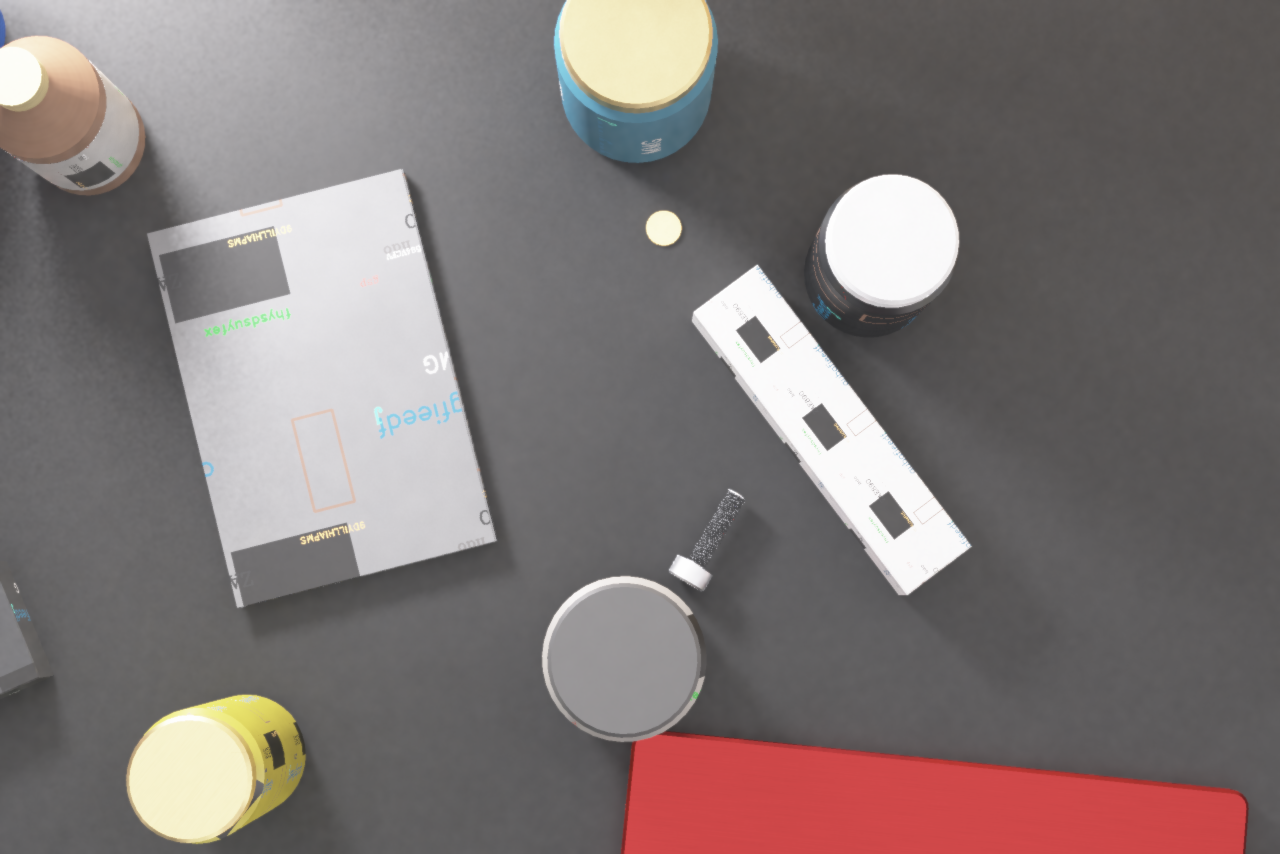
Distance from camera: which is greater, the jar @ (215, 768) or the coin @ (663, 228)?

the coin

distance the coin @ (663, 228) and the jar @ (215, 768)
Give it in centimetres.

39.5 cm

Camera distance of the box @ (830, 431)? Give it in centimetres.

110.3 cm

Give me the range from the camera to point (289, 728). Give it in centimetres.

109.3 cm

How much distance separates the camera from point (257, 490)? Give it in centimetres.

112.5 cm

For this image, determine the depth of point (593, 680). Give it in centimetres.

99.0 cm

Looking at this photo, what's the depth of point (994, 770)? Give it in centimetres.

111.4 cm

Is point (658, 71) less than 200 cm away from where the picture was taken?

yes

